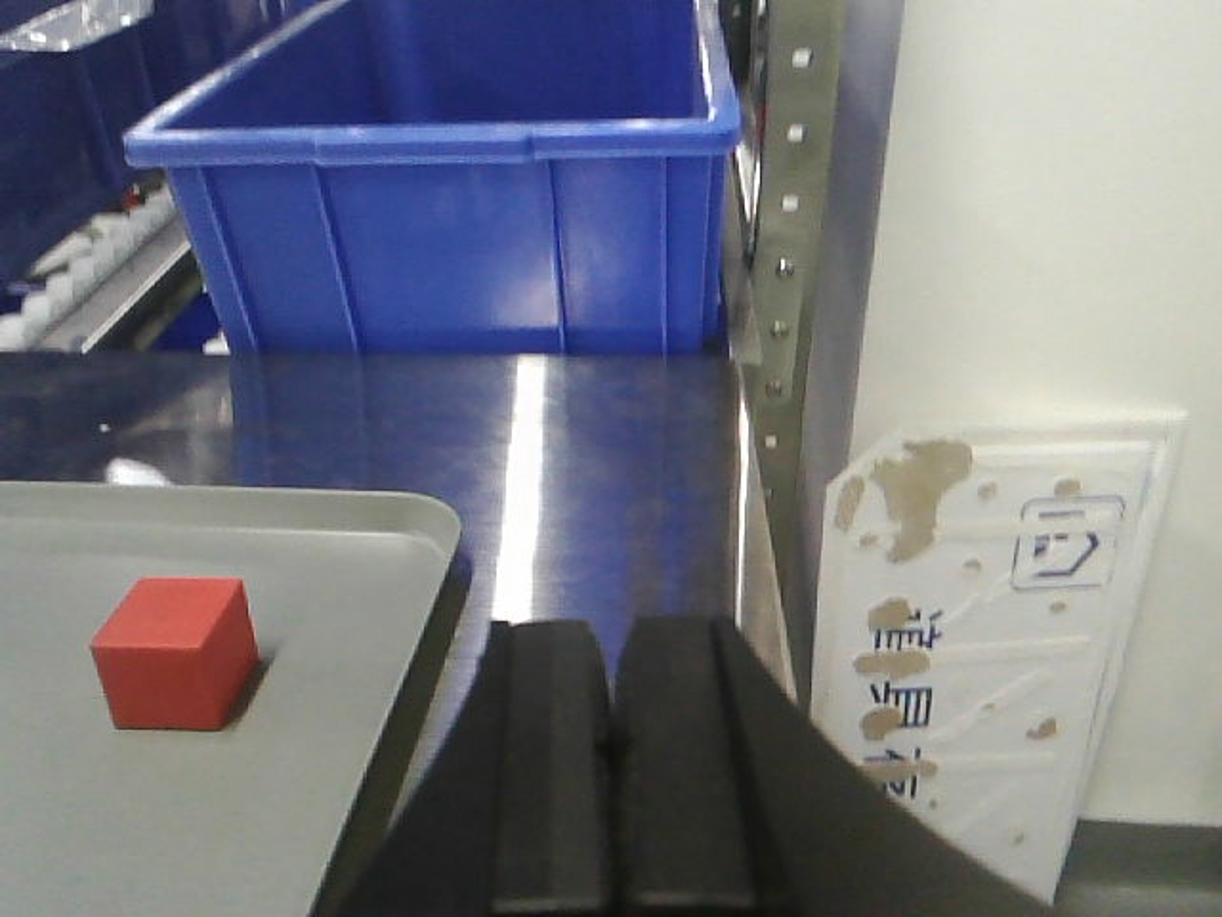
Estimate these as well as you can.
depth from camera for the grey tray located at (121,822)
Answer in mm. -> About 291 millimeters.
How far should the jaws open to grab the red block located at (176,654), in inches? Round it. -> About 2 inches.
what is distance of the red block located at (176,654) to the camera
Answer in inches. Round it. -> About 12 inches.
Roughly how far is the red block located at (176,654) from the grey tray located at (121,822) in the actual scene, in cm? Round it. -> About 5 centimeters.
